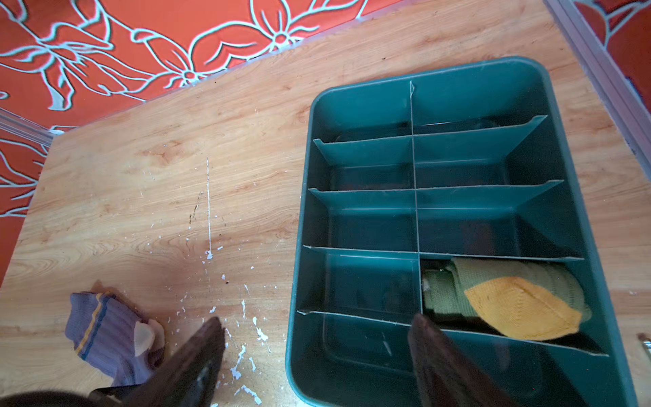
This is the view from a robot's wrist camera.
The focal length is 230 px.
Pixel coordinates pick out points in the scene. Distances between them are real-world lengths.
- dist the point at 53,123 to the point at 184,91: 45 centimeters
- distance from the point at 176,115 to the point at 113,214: 23 centimeters
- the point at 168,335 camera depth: 34 centimeters
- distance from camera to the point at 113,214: 46 centimeters
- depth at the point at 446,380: 7 centimeters
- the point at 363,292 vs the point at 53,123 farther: the point at 53,123
